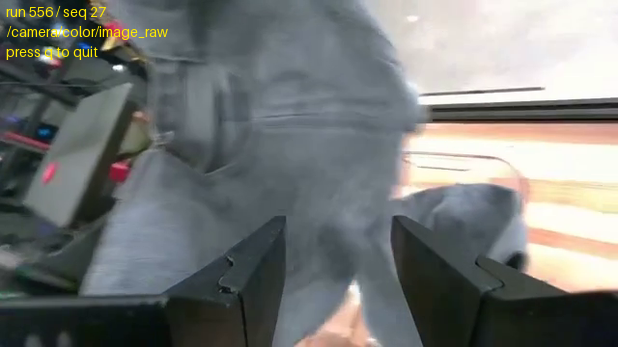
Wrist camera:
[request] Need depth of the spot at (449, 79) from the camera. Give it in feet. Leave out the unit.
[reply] 4.7
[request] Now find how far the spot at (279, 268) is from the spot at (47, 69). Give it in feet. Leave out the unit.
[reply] 13.5
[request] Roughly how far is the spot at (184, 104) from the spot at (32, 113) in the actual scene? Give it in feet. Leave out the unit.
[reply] 12.5
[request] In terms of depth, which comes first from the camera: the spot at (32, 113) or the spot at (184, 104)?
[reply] spot at (184, 104)
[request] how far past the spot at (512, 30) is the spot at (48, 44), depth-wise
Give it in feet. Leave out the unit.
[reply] 5.6
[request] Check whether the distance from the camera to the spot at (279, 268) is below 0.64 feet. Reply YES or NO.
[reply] YES.
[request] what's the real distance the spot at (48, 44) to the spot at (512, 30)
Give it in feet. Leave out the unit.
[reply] 12.9
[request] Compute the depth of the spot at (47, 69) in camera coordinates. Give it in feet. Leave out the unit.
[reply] 10.1
